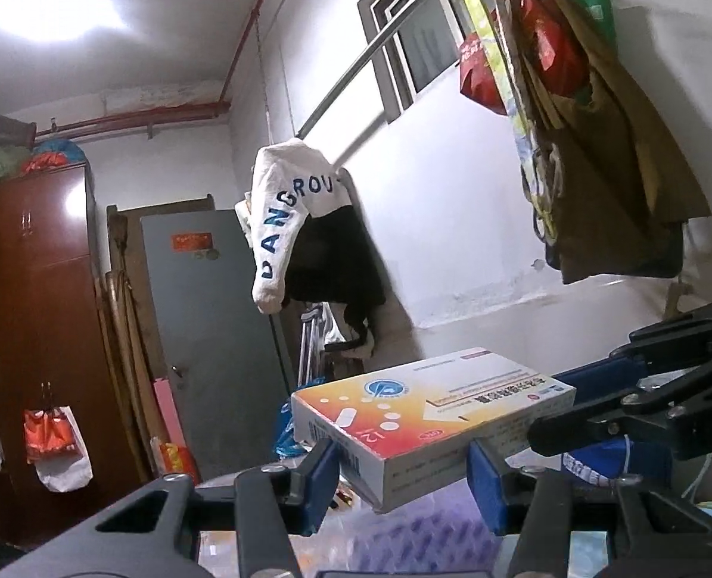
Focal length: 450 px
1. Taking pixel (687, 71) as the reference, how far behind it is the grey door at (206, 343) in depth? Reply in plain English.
The range offset of the grey door at (206, 343) beyond pixel (687, 71) is 2.11 m.
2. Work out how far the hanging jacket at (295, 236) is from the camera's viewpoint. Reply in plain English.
The hanging jacket at (295, 236) lies at roughly 1.38 m from the camera.
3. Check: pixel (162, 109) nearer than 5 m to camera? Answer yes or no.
yes
